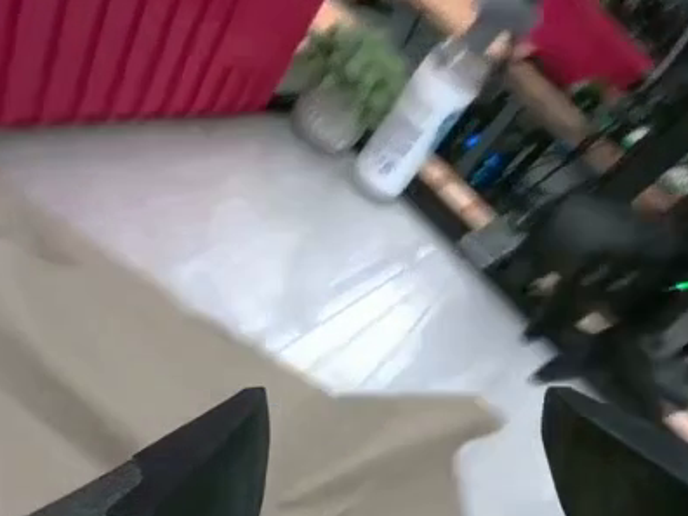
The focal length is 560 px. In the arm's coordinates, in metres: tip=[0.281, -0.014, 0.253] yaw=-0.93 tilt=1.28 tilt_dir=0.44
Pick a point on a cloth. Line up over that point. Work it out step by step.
Cloth: pixel (4, 362)
Spot straight below the gripper: below the image
Error right in the image ≈ -0.097 m
Error up in the image ≈ 0.170 m
Image right, in the arm's axes = (cos(yaw), sin(yaw)) = (cos(-0.93), sin(-0.93)) = (0.598, -0.802)
Image up, in the arm's axes = (-sin(yaw), cos(yaw)) = (0.802, 0.598)
Move = error right * image right + error up * image up = -0.097 * (0.598, -0.802) + 0.170 * (0.802, 0.598) = (0.078, 0.179) m
Target = tip + move = (0.281, -0.014) + (0.078, 0.179) = (0.359, 0.165) m
Distance to move = sqrt(0.078^2 + 0.179^2) = 0.195 m
Lined up to begin with (within 0.02 m)? 0.195 >= 0.02, so no
